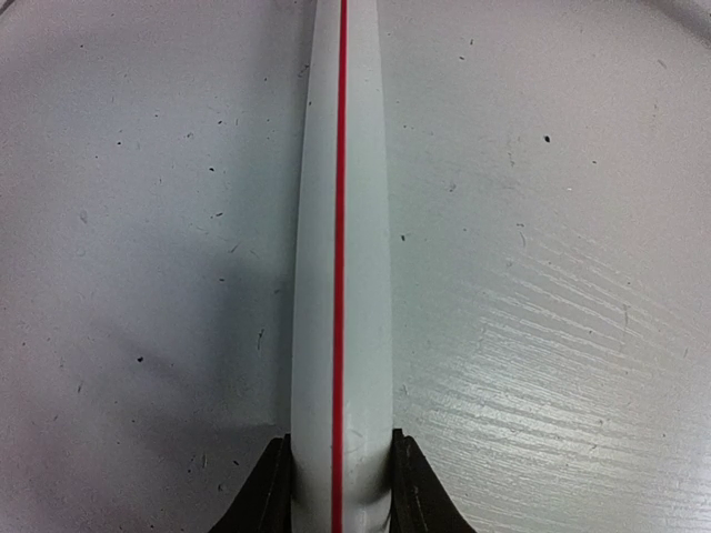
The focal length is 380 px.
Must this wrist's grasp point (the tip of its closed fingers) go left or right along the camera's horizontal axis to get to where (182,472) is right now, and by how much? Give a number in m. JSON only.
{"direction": "left", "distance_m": 0.050}

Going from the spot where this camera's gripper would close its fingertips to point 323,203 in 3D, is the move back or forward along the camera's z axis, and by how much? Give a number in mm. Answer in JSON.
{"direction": "forward", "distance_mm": 19}

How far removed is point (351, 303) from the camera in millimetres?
100

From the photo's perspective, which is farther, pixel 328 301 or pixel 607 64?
pixel 607 64

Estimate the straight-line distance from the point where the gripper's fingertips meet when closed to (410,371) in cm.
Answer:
2.8

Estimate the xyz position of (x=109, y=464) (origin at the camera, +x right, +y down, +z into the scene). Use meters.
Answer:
(-0.080, 0.069, 0.097)

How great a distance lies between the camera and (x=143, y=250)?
11.9 cm

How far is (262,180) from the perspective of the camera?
123mm

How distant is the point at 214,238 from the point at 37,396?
9.8 cm

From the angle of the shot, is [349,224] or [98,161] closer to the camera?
[349,224]

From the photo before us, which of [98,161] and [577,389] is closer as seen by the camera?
[577,389]

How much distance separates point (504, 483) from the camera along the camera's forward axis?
0.290 ft

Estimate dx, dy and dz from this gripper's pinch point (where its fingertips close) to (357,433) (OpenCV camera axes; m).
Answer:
(0.002, -0.010, -0.008)

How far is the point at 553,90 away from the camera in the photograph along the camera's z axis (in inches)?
4.99

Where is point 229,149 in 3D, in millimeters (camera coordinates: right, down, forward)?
(-42, -40, 128)

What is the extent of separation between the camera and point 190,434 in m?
0.10

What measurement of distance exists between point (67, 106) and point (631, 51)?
29.3 cm

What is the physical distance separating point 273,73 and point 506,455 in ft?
0.52

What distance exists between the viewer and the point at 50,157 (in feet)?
0.46

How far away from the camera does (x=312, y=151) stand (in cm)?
12.2

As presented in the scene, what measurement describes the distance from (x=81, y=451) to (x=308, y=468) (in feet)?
0.28

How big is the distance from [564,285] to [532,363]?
0.087 feet

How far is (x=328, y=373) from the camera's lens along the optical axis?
0.09 metres

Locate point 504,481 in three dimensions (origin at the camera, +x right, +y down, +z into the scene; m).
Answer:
(0.045, 0.063, 0.089)

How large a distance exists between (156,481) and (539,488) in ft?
0.38
